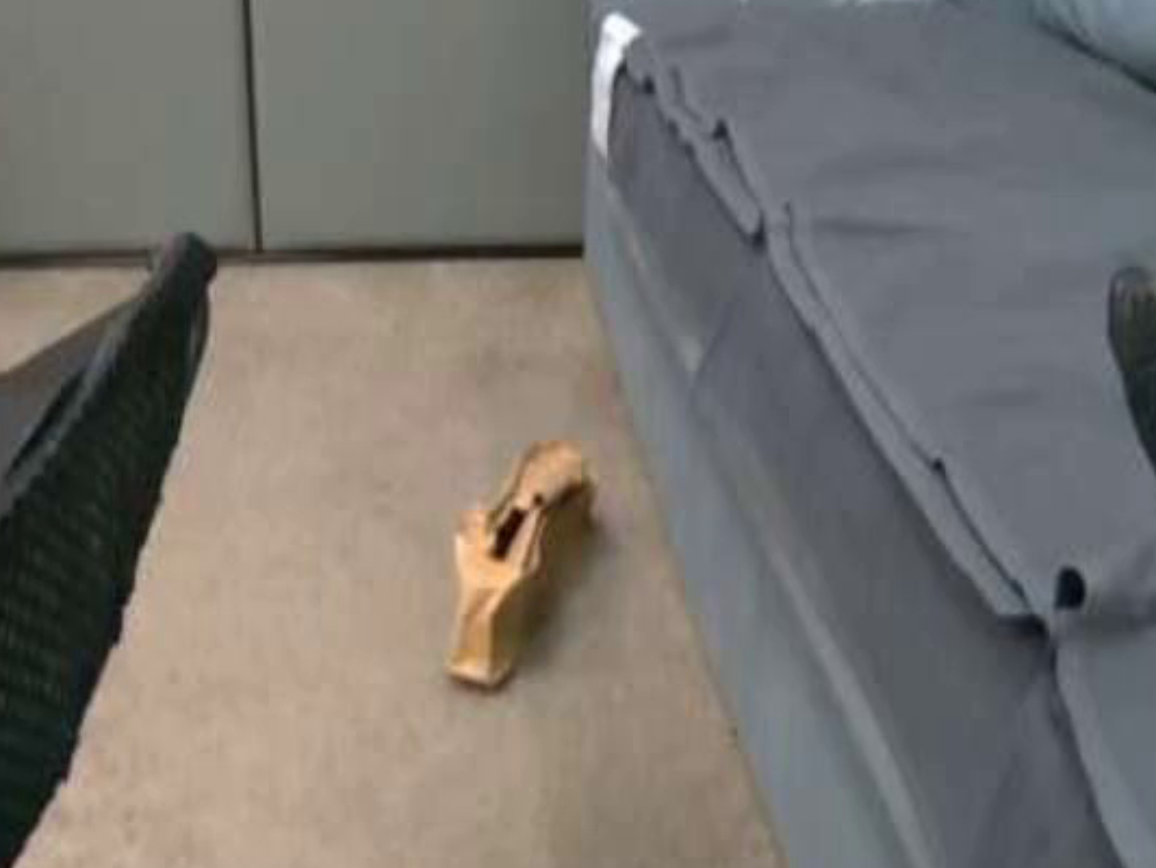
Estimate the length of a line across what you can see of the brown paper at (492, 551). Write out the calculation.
Actual size ≈ 7.3 cm
Edges: (457, 534), (550, 579)
Apparent size = √((550 - 457)² + (579 - 534)²) = 103 px
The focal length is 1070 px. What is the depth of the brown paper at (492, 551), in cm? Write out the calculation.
Depth = focal length × actual size / apparent size = 1070 × 7.3 / 103 = 75.8 cm
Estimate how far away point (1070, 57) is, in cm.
84.7
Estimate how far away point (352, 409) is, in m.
1.035
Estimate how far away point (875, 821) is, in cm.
47.5
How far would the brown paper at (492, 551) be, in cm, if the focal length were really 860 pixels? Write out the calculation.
Depth = focal length × actual size / apparent size = 860 × 7.3 / 103 = 61.0 cm
